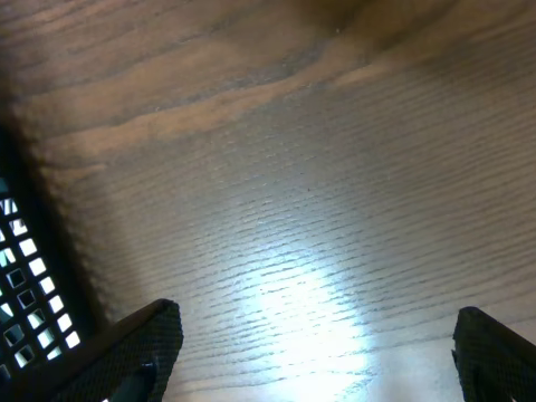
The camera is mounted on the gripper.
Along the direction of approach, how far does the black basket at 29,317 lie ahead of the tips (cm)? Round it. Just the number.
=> 7
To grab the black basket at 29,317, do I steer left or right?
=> left
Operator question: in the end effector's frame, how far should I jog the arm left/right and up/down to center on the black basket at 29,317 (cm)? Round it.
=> left by 15, down by 6
